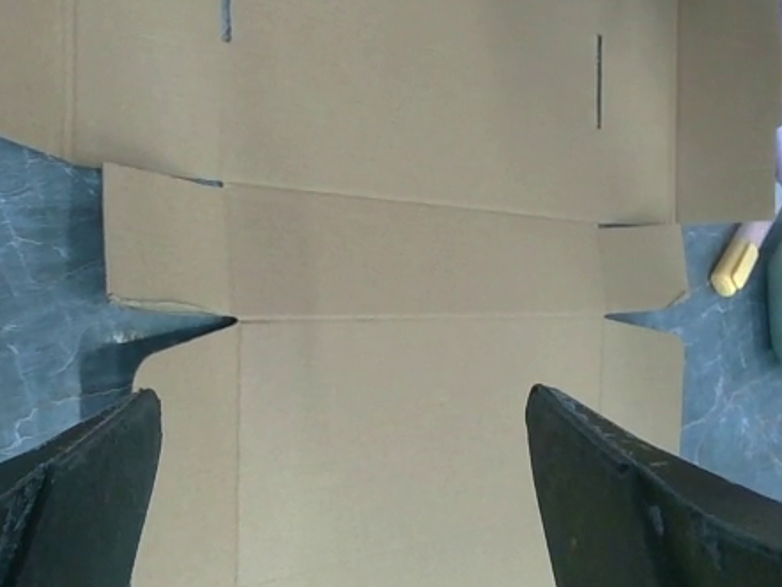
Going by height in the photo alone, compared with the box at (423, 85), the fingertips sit lower.
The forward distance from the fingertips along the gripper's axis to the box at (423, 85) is 240 mm.
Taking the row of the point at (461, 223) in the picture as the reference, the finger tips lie below it.
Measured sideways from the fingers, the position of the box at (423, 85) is 40 mm right.
